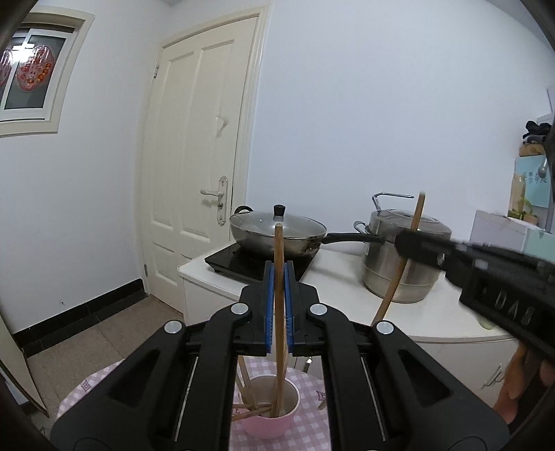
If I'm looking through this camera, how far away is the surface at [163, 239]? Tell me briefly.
Around 1300 millimetres.

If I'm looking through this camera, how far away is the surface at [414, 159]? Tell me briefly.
Around 729 millimetres.

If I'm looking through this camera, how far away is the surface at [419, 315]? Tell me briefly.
Around 439 millimetres.

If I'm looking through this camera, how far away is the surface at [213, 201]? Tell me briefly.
Around 1089 millimetres.

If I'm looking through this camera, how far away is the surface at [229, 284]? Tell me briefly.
Around 554 millimetres.

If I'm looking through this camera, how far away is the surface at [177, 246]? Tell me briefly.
Around 1254 millimetres.

